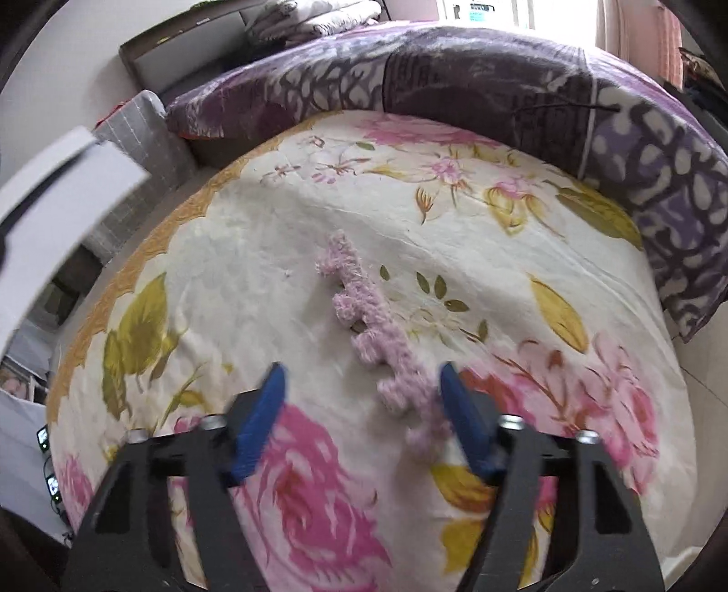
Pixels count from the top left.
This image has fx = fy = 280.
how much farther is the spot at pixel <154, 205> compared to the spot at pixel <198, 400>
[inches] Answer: Just about 32.0 inches.
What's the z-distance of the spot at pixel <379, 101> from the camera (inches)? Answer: 12.5 inches.
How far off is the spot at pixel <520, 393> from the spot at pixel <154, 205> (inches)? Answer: Somewhere around 56.0 inches.
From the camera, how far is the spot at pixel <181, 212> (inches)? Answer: Estimated at 11.8 inches.
